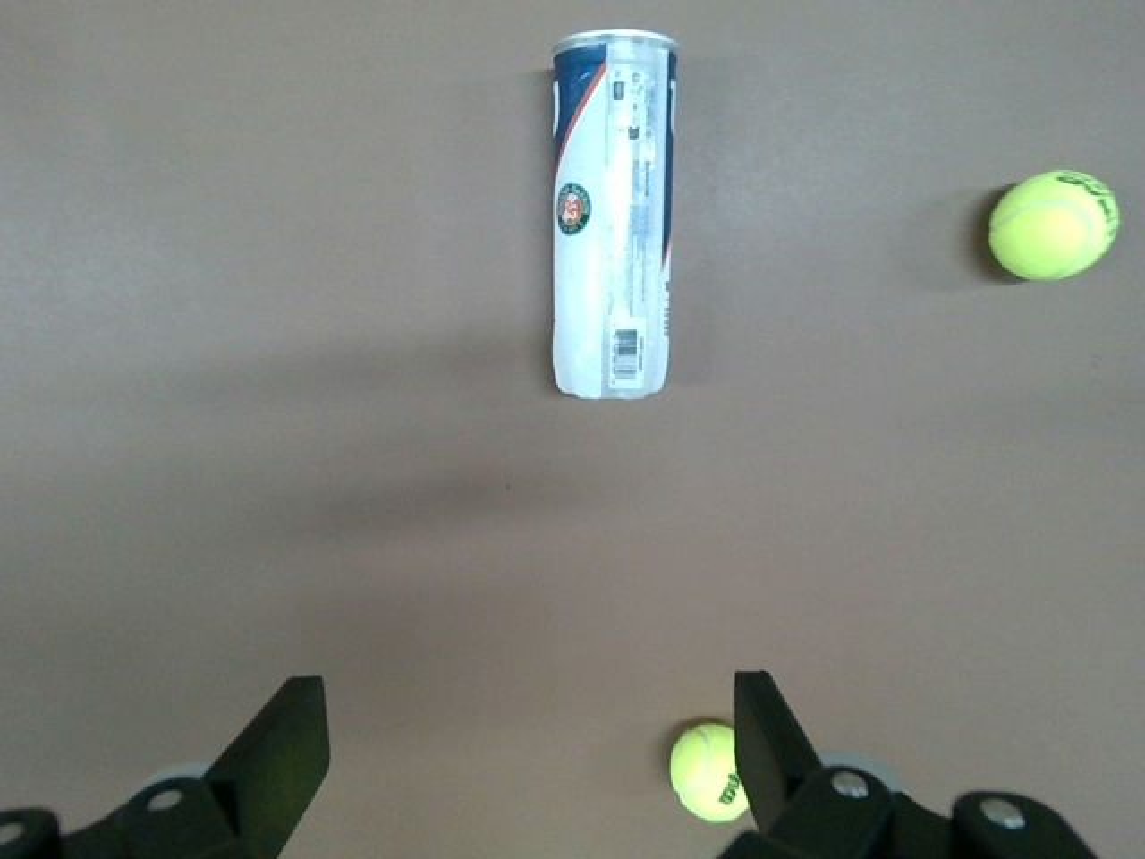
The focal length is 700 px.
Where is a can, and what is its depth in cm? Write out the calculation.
Position in the image: (614, 88)
Edge pixels: (553, 213), (670, 213)
Apparent span = 670 - 553 = 117 px
True span: about 6.9 cm
Depth = focal length * true span / apparent span = 700 * 6.9 / 117 = 41.3 cm
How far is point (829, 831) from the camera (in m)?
0.09
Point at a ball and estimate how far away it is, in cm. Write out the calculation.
Position in the image: (1056, 222)
Edge pixels: (1030, 178), (1077, 272)
Apparent span = sqrt((1077 - 1030)^2 + (272 - 178)^2) = 105 px
True span: about 6.5 cm
Depth = focal length * true span / apparent span = 700 * 6.5 / 105 = 43.3 cm
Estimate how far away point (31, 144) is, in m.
0.46
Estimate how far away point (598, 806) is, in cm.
58.5
